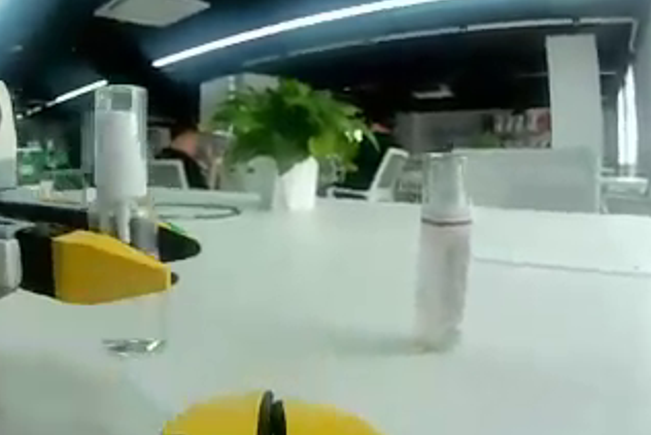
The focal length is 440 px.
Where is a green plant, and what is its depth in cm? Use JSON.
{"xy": [285, 122], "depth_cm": 95.7}
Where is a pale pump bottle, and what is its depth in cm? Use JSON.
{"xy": [446, 209], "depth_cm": 24.9}
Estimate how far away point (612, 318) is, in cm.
26.3
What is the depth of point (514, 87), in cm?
517.7
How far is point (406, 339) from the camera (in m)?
0.276
